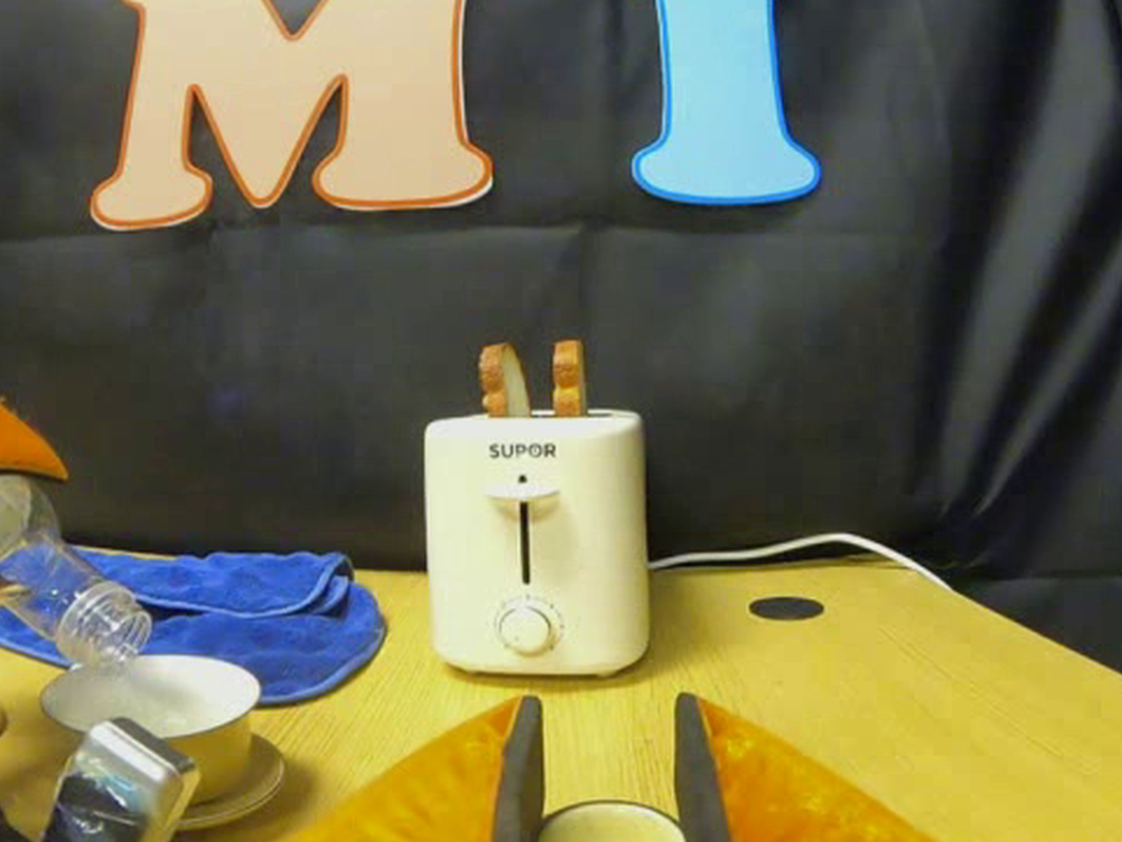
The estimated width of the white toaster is one hundred twenty-nine millimetres.
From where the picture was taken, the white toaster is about four hundred four millimetres away.
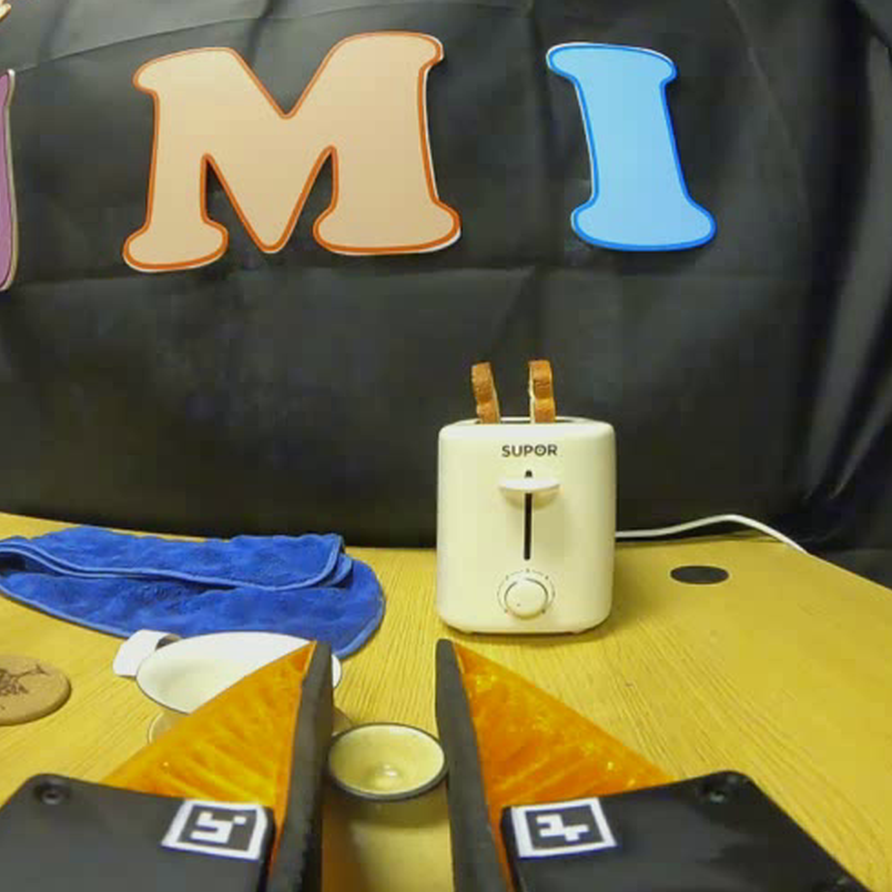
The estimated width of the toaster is one hundred twenty-seven millimetres.
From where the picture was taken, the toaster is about three hundred eighty-one millimetres away.
